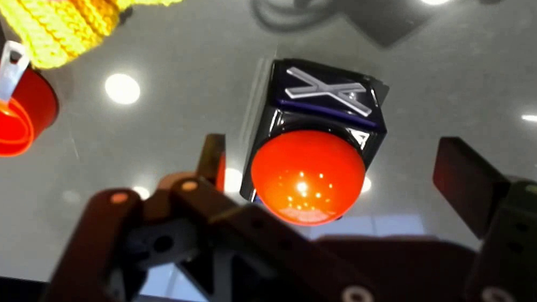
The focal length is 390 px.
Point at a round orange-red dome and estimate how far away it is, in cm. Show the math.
Location: (308, 166)
Opposite edges: (252, 177), (364, 177)
Apparent size = 364 - 252 = 112 px
Actual size ~ 8.3 cm
Distance from the camera = focal length * actual size / apparent size = 390 * 8.3 / 112 = 28.9 cm
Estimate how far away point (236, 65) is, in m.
0.362
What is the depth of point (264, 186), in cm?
29.1
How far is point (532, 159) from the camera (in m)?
0.388
